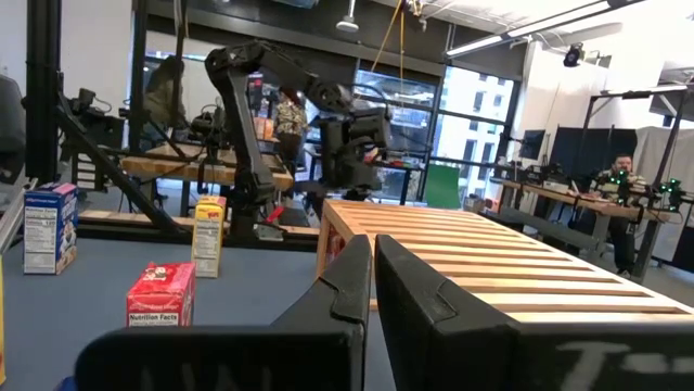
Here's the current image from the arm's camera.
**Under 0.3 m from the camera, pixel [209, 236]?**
nope

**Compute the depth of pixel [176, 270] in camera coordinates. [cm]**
Somewhere near 32.2 cm.

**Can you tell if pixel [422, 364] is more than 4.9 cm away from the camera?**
yep

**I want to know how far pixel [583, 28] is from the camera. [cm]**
348.8 cm from the camera.

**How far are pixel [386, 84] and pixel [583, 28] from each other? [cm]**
About 204.0 cm apart.

